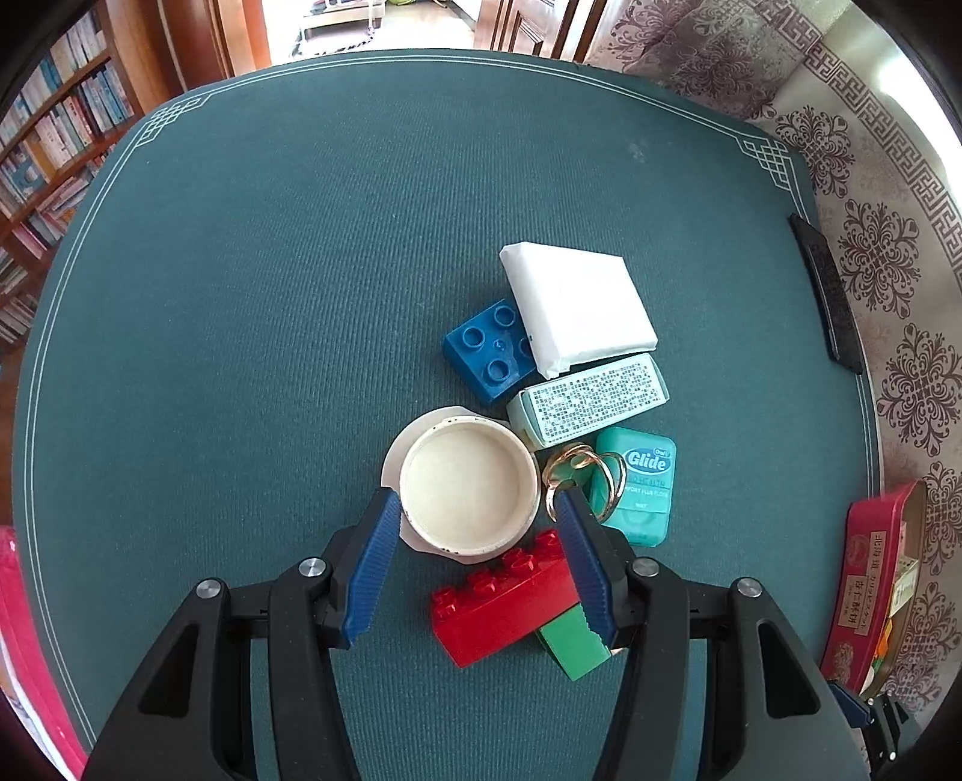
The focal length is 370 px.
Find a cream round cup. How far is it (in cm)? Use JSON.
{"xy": [469, 490], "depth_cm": 12.6}
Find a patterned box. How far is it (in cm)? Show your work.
Location: (593, 400)
Opposite edges: (577, 372), (597, 430)
Span in pixels = √((597 − 577)² + (430 − 372)²) = 61 px
Physical span ≈ 2.3 cm
Distance from the camera = focal length × physical span ÷ span in pixels = 370 × 2.3 ÷ 61 = 14.0 cm
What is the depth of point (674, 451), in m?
0.148
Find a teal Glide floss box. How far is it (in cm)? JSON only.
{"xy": [641, 490], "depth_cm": 14.0}
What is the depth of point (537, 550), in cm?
13.1
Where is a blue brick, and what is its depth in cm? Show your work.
Location: (490, 358)
Opposite edges: (472, 317), (516, 388)
Span in pixels = √((516 − 472)² + (388 − 317)²) = 84 px
Physical span ≈ 3.3 cm
Distance from the camera = focal length × physical span ÷ span in pixels = 370 × 3.3 ÷ 84 = 14.5 cm
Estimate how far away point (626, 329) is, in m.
0.150
